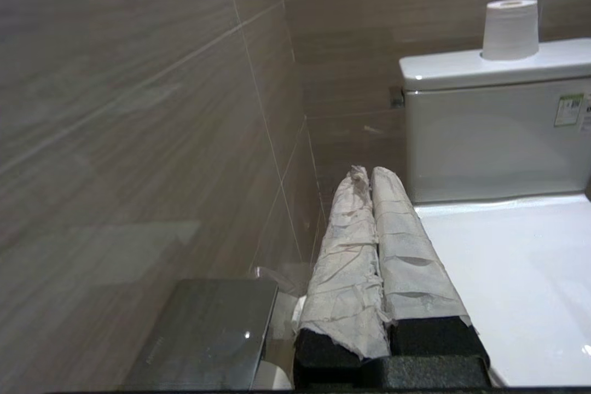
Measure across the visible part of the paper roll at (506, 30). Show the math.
Actual size ≈ 9.9 cm
Edge pixels: (484, 30), (538, 30)
Size in pixels = 538 - 484 = 54 px
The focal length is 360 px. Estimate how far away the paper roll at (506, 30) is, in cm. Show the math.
Depth = focal length × actual size / size in pixels = 360 × 9.9 / 54 = 66.0 cm
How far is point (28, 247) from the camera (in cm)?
21.0
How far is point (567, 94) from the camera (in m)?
0.67
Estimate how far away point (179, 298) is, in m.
0.34
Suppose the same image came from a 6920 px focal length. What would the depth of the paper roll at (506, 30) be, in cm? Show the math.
Depth = focal length × actual size / size in pixels = 6920 × 9.9 / 54 = 1268.7 cm
